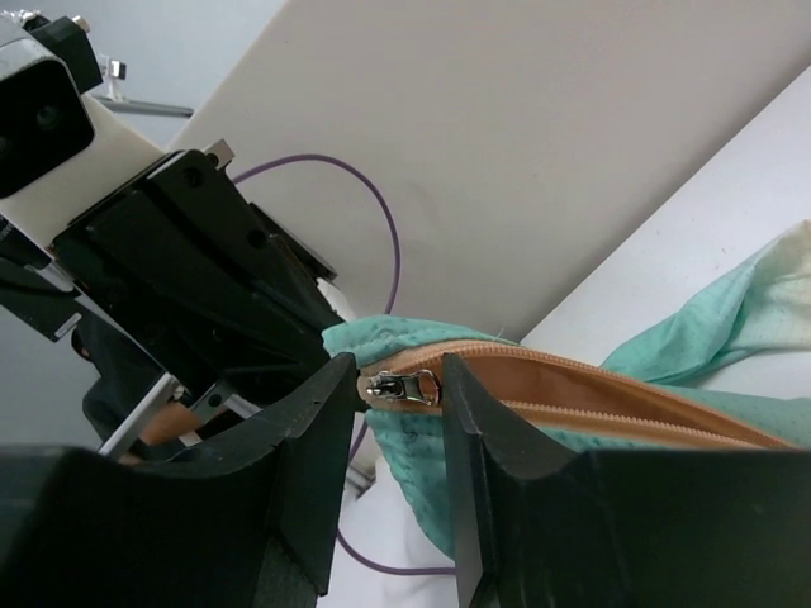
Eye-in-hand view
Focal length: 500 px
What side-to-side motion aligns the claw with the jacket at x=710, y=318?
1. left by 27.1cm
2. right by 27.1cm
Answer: 2.
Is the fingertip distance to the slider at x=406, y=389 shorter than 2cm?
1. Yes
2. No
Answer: 1.
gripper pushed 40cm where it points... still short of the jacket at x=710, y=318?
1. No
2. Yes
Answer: 1.
